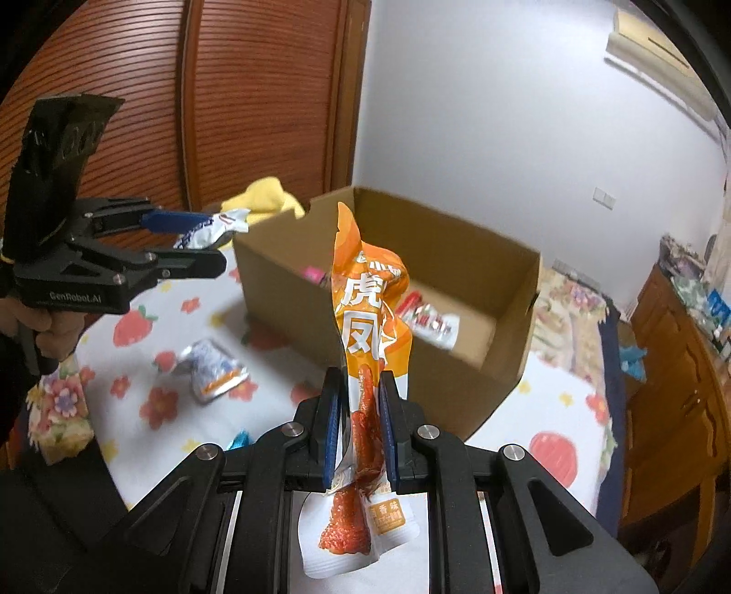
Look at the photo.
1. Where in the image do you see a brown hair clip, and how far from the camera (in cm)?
I don't see a brown hair clip.
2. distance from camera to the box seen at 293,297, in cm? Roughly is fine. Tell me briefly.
26 cm, roughly.
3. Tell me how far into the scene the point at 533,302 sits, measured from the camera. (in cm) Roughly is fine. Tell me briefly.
Approximately 24 cm.
